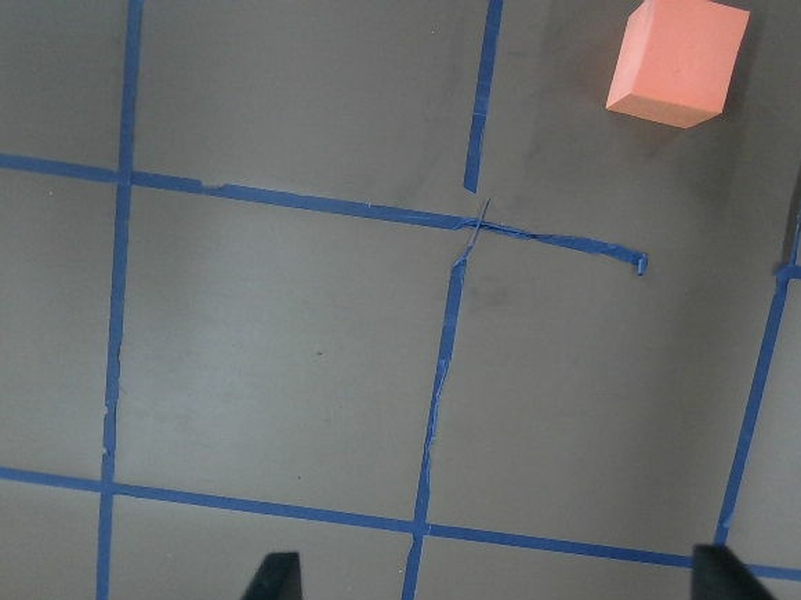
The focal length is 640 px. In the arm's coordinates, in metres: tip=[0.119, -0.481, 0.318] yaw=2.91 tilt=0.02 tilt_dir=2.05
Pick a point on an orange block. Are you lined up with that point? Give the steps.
Orange block: at (680, 47)
Where the gripper would land: (459, 359)
Error right in the picture ≈ 0.135 m
Error up in the picture ≈ 0.199 m
Picture right, in the arm's axes = (cos(yaw), sin(yaw)) = (cos(2.91), sin(2.91)) = (-0.973, 0.230)
Picture up, in the arm's axes = (-sin(yaw), cos(yaw)) = (-0.230, -0.973)
Move = error right · picture right + error up · picture up = 0.135 · (-0.973, 0.230) + 0.199 · (-0.230, -0.973) = (-0.177, -0.163) m
New position = tip + move = (0.119, -0.481) + (-0.177, -0.163) = (-0.058, -0.644) m
Length of the move = √((-0.177)² + (-0.163)²) = 0.241 m
Lined up (within 0.02 m)? 0.241 ≥ 0.02, so no
